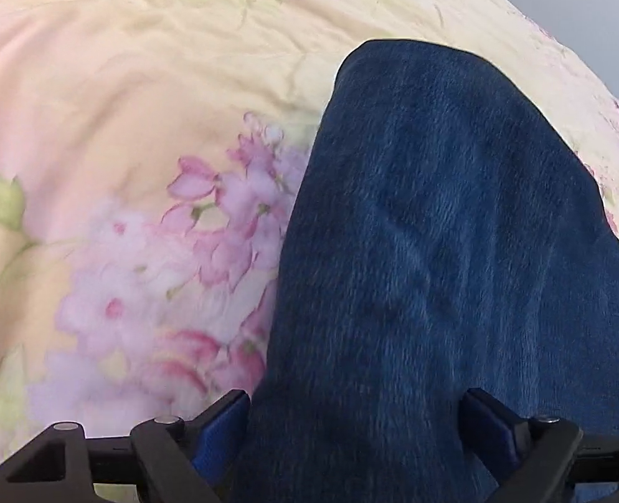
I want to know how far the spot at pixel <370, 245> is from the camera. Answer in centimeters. approximately 13.3 centimeters
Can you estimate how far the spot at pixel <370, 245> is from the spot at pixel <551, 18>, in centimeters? approximately 202.4 centimeters
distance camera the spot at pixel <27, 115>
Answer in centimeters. approximately 15.4 centimeters
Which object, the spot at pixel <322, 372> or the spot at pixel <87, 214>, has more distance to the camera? the spot at pixel <87, 214>
